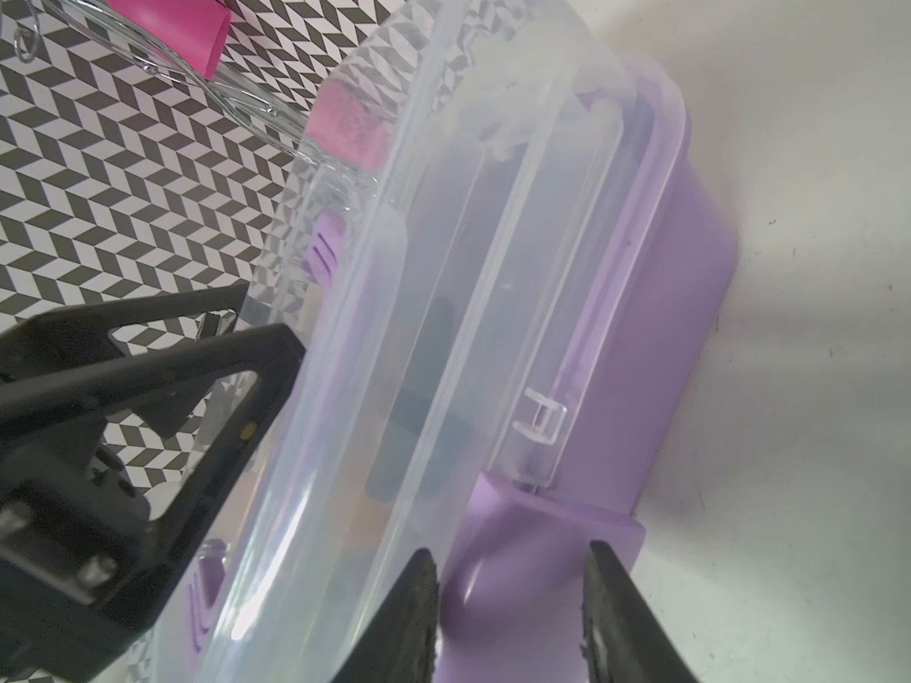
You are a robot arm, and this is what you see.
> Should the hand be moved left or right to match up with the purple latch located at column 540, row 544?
My answer: right.
